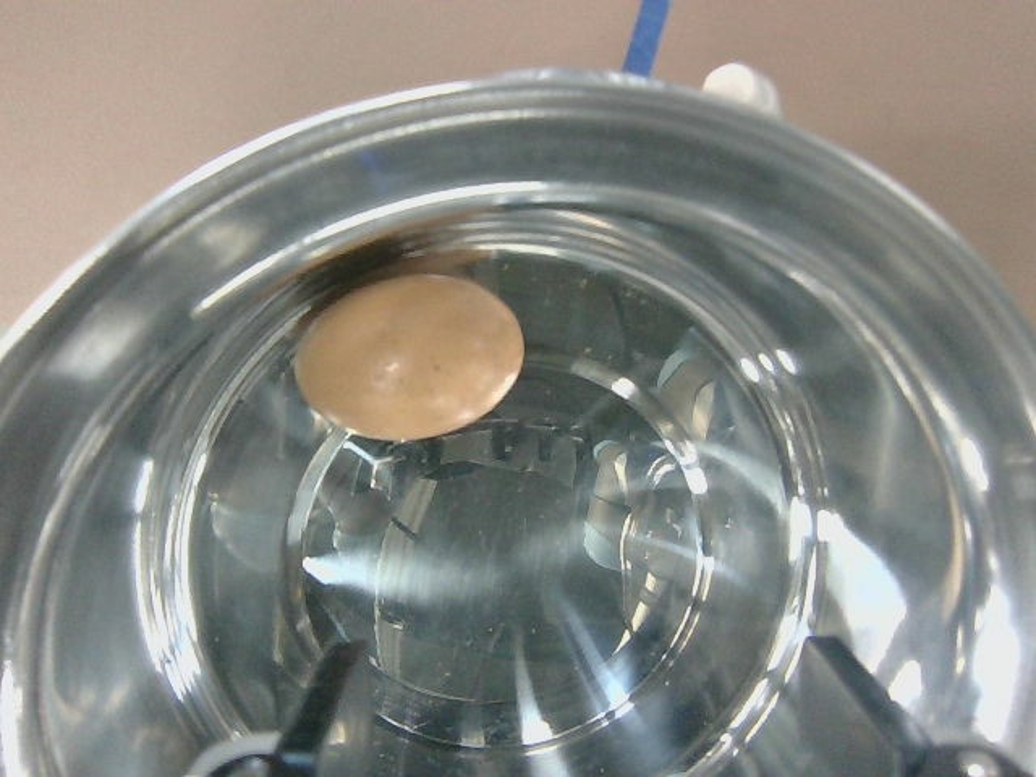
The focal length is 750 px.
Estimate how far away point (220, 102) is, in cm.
23.7
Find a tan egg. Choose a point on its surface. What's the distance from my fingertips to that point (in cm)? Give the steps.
Where the fingertips would meet: pixel (580, 660), depth ≈ 16.0 cm
Tan egg: pixel (411, 356), depth ≈ 18.7 cm
Ahead = object depth − fingertip depth = 18.7 − 16.0 = 2.7 cm
Right of the fingertips ≈ -4.0 cm
Down from the fingertips ≈ -6.6 cm
Total distance = √(ahead² + right² + down²) = √(2.7² + (-4.0)² + (-6.6)²) = 8.2 cm
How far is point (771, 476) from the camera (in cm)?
22.8
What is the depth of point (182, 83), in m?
0.235
